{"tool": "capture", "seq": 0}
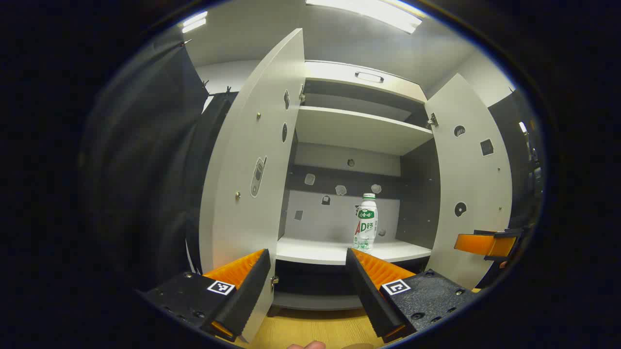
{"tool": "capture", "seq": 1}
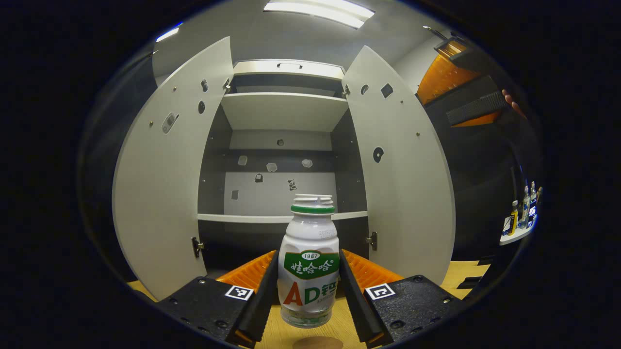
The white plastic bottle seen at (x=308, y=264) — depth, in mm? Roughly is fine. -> 102
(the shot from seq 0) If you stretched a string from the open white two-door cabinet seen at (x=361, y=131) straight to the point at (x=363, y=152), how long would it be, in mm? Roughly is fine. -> 191
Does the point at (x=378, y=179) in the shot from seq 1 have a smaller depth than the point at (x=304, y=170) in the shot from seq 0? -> Yes.
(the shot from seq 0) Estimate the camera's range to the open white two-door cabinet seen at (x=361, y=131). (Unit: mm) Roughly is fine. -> 503
